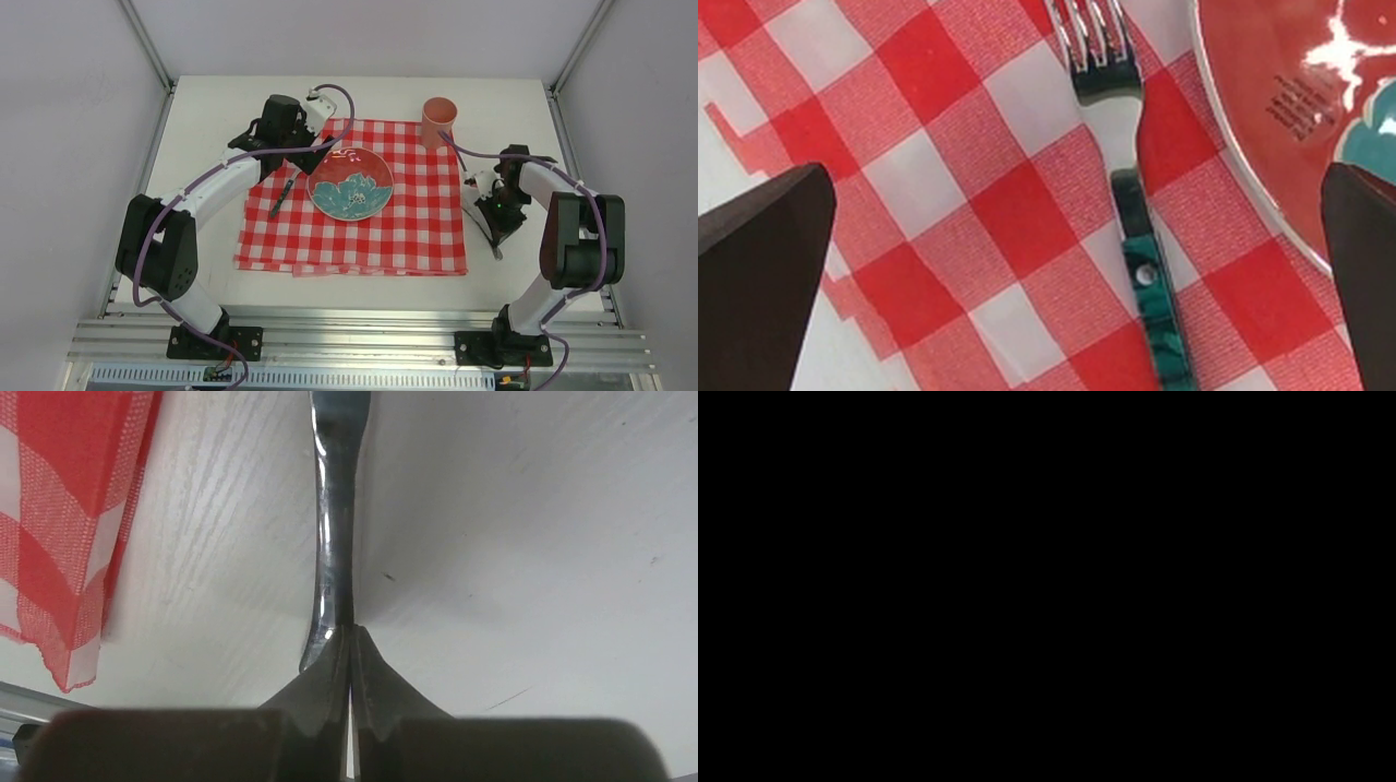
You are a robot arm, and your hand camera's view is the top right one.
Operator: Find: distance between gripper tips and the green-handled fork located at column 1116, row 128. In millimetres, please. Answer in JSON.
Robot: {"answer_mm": 127}
